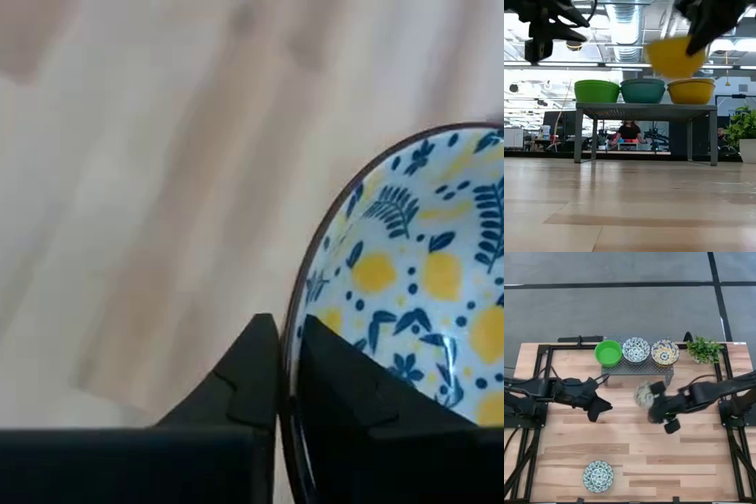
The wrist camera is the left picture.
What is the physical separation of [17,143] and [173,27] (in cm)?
12.2

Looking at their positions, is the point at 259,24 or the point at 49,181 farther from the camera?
the point at 259,24

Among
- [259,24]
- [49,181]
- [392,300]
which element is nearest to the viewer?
[392,300]

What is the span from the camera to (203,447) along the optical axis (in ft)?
0.114

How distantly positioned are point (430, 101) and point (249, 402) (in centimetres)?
37.4

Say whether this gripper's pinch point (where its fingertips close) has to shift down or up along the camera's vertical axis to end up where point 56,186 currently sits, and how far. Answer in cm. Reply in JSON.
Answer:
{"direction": "up", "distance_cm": 5.6}

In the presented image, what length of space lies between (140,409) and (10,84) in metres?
0.196

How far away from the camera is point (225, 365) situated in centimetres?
7.8

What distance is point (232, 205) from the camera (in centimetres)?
29.5

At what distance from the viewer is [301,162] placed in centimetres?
31.9

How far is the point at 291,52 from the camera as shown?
322 mm

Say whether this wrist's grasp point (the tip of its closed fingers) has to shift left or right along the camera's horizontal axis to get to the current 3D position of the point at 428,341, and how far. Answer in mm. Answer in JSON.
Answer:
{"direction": "right", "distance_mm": 52}

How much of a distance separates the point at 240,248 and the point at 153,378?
0.097 meters

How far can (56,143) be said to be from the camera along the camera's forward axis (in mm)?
251

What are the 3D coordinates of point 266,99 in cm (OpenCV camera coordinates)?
(1.0, -10.4, 31.1)

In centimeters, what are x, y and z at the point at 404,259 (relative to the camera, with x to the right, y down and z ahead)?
(5.1, 0.3, 15.2)

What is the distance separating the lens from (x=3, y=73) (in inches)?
9.52

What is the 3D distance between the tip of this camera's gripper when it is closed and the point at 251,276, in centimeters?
18.8

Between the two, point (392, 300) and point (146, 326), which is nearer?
point (392, 300)

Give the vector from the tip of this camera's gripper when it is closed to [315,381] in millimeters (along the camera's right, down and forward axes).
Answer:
(3, 3, -29)

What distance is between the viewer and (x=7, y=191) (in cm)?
23.9

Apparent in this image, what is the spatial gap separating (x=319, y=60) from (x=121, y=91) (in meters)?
0.149

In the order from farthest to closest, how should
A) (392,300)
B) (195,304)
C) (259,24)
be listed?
(259,24)
(195,304)
(392,300)

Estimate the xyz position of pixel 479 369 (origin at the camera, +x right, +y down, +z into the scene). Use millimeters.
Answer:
(79, 41, 159)

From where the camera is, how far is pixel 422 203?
0.146m

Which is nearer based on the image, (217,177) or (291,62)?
(217,177)

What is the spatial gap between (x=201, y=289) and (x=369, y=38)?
23.6 cm
